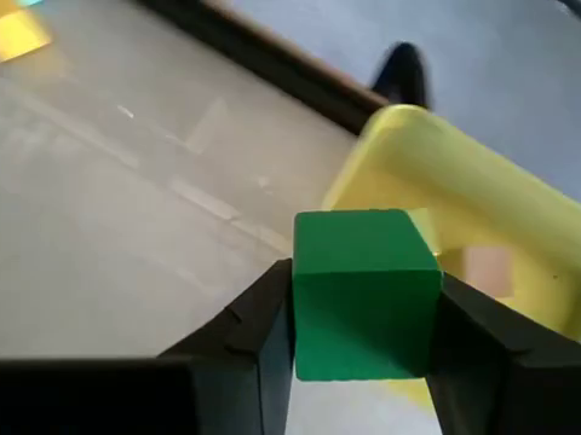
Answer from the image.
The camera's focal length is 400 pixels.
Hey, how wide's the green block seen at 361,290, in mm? 31mm, roughly.
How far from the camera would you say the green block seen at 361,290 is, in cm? Somewhere near 8.2cm.
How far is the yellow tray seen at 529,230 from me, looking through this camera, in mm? 234mm or so.
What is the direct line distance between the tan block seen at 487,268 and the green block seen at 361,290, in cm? About 16.7cm, straight-line.
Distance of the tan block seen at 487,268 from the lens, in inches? It's 8.8in away.
